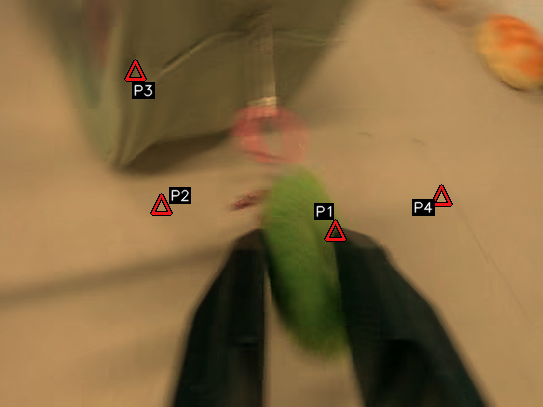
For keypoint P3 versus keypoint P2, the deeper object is keypoint P2.
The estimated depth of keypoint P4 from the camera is 24.9 cm.
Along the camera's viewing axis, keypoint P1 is 9.3 cm out.
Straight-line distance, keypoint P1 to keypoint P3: 8.4 cm.
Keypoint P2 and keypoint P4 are 20.0 cm apart.
